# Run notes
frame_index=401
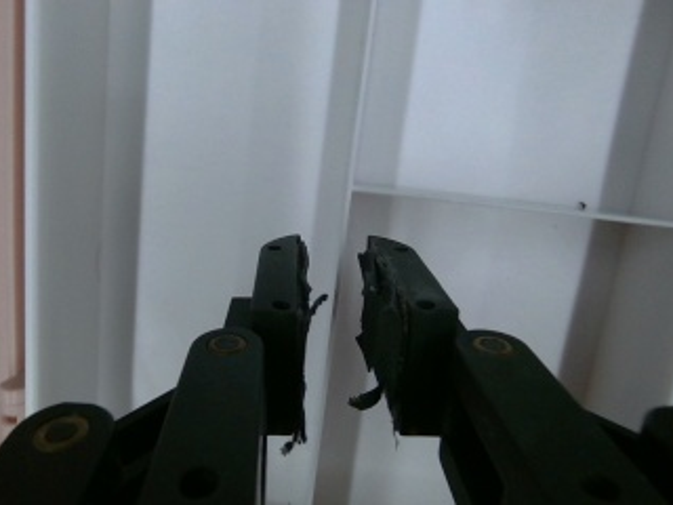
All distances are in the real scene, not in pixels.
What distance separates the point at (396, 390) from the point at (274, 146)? ~11.3 centimeters
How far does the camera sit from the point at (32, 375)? ~12.5 centimeters
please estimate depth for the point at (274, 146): ~16.7 centimeters
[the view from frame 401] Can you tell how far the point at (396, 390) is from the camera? ~7.9 centimeters
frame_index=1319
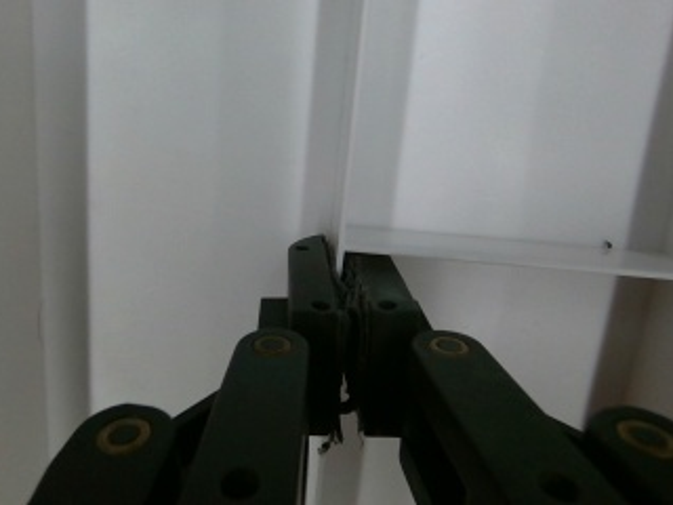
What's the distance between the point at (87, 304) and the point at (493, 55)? ~16.5 centimeters
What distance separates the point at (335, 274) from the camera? ~11.1 centimeters
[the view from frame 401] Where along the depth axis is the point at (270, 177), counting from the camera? ~16.9 centimeters
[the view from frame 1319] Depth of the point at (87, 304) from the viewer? ~16.1 centimeters
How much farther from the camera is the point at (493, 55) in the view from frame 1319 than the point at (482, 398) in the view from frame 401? 9.1 centimeters
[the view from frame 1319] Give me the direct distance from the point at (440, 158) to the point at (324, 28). ~5.7 centimeters
